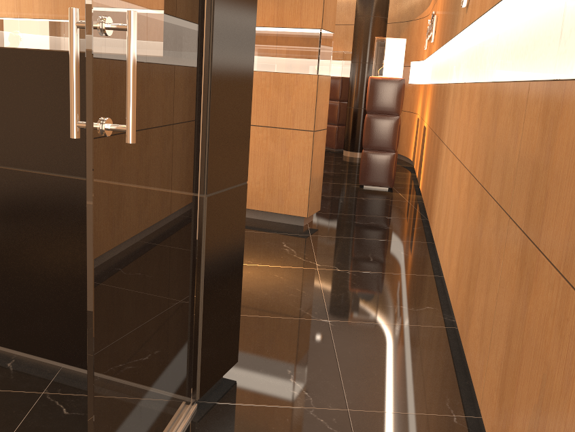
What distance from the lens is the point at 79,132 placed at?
1.52 meters

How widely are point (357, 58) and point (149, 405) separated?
10.1m

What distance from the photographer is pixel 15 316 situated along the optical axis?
2815mm

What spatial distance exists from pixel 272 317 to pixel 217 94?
170cm

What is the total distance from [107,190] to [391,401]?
1771 mm

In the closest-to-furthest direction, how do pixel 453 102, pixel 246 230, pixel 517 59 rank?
pixel 517 59, pixel 453 102, pixel 246 230

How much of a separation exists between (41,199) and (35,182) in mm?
79

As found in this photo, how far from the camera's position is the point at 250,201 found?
6.00 metres

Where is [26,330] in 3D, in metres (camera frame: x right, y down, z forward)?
(-1.22, 0.54, 2.81)

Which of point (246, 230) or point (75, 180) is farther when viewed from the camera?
point (246, 230)

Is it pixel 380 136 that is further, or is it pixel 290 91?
pixel 380 136

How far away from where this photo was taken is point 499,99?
281cm

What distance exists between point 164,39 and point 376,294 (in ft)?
8.94

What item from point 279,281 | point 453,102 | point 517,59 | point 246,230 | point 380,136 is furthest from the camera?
point 380,136

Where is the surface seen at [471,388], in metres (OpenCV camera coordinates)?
(0.89, 0.83, 2.93)

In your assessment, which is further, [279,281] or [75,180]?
[279,281]

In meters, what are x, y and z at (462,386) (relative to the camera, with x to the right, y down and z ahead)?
(0.85, 0.83, 2.94)

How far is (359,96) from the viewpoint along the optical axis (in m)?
11.4

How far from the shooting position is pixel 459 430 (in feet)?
8.40

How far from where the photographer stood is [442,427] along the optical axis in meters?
2.57

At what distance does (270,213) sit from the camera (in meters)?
6.01

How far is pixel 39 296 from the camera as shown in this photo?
2738 millimetres

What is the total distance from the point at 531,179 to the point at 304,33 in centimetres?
383
